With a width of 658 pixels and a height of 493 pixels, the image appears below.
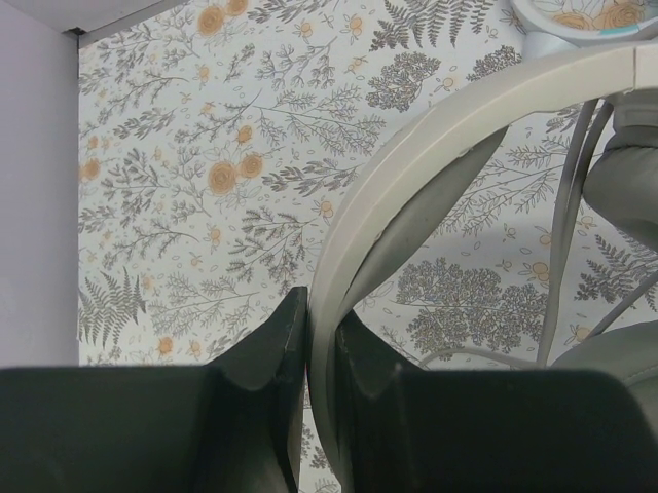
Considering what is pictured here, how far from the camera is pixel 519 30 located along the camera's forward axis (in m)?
0.35

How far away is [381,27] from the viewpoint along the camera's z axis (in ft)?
1.33

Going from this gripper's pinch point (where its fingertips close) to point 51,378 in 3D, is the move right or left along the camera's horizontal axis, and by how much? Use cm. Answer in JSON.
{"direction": "left", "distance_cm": 2.1}

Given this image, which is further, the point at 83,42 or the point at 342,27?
the point at 83,42

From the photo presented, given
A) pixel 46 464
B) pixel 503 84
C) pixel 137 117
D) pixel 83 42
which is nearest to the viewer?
pixel 46 464

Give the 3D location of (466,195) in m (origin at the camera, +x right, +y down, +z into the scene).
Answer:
(0.130, -0.049, 0.361)

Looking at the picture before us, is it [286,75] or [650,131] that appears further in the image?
[286,75]

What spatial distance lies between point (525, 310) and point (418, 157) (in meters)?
0.29

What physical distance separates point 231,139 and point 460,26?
264mm

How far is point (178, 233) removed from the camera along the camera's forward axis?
1.596ft

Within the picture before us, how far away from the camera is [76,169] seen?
0.59 meters

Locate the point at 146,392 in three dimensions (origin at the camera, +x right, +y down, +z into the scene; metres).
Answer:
(-0.014, 0.012, 0.032)

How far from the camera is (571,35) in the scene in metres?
0.31

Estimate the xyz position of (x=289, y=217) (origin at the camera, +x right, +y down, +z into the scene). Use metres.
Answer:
(-0.033, -0.035, 0.429)

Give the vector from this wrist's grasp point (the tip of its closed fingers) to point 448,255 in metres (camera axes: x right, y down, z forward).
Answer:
(0.116, -0.013, 0.213)

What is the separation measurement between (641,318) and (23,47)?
30.90 inches

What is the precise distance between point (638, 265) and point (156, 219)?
49.3 centimetres

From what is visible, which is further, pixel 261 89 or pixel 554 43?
pixel 261 89

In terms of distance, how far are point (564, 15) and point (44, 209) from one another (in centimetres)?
64.9

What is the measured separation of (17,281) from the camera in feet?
1.70

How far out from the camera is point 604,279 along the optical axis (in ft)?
1.03

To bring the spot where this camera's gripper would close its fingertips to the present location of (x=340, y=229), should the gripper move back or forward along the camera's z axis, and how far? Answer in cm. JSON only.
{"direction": "back", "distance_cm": 3.8}

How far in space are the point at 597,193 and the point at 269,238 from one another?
337 millimetres

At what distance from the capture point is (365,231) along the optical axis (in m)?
0.10

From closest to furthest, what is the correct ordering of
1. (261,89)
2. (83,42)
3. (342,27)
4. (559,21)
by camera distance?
(559,21) → (342,27) → (261,89) → (83,42)

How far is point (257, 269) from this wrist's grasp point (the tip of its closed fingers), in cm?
29.7

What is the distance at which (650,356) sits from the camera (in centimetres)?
16.4
